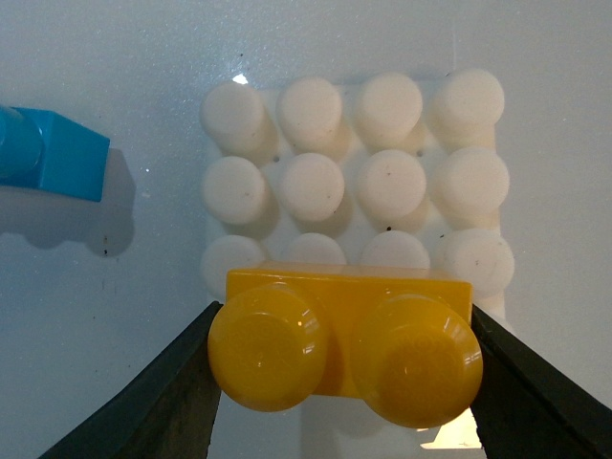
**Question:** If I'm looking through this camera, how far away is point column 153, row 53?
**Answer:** 18.3 cm

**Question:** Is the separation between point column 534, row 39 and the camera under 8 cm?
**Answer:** no

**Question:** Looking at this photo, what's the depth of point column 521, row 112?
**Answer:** 16.6 cm

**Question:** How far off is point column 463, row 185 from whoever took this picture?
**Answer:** 14.2 cm

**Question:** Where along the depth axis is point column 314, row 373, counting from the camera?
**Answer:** 7.7 cm

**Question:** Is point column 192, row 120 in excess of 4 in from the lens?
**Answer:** yes

